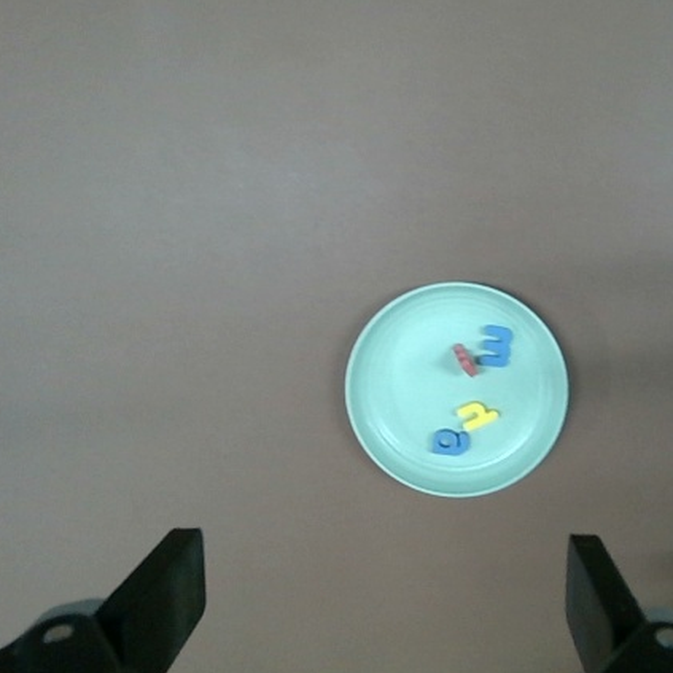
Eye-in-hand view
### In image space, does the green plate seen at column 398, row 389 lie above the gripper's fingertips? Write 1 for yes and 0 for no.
1

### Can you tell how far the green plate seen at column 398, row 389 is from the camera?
58.3 cm

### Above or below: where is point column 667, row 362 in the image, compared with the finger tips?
above

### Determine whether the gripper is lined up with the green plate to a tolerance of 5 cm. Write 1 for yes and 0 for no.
1

